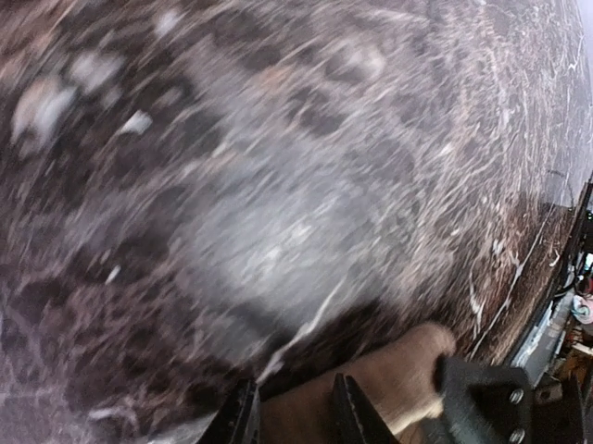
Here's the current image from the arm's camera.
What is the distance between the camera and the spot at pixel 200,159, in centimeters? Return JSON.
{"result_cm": 7.2}
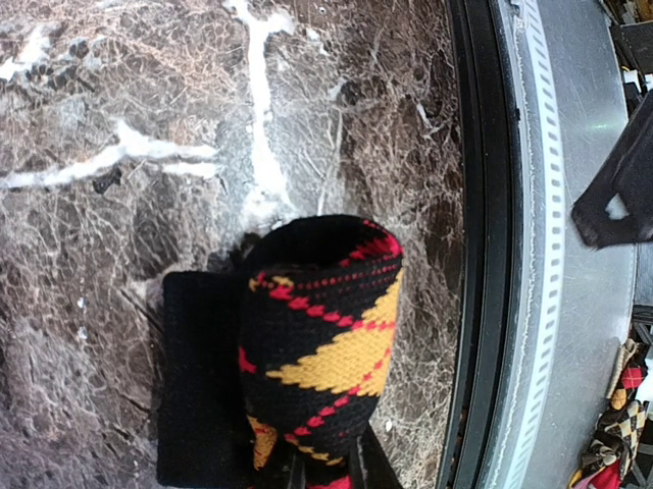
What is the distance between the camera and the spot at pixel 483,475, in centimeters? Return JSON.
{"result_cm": 18.5}
